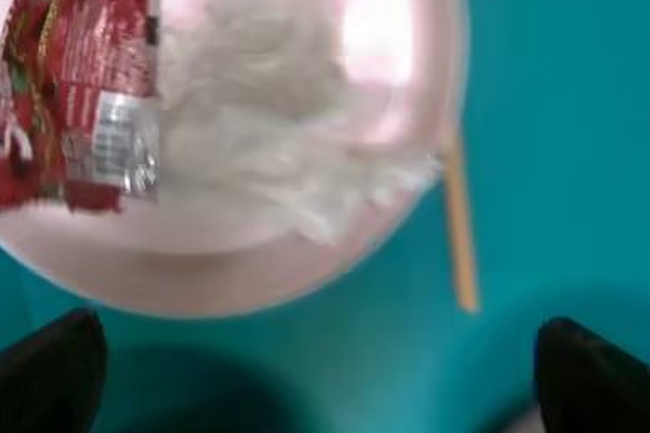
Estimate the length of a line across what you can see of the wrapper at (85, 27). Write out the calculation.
Actual size ≈ 4.9 cm
Endpoints: (5, 23), (155, 31)
Size in the image = √((155 - 5)² + (31 - 23)²) = 150 px
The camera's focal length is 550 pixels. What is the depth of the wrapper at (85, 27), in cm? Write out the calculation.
Distance from the camera = focal length × actual size / size in the image = 550 × 4.9 / 150 = 18.0 cm
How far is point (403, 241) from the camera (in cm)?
22.3
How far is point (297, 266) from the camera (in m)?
0.204
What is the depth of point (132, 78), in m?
0.200
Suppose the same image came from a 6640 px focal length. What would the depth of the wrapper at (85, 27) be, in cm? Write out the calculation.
Distance from the camera = focal length × actual size / size in the image = 6640 × 4.9 / 150 = 216.9 cm
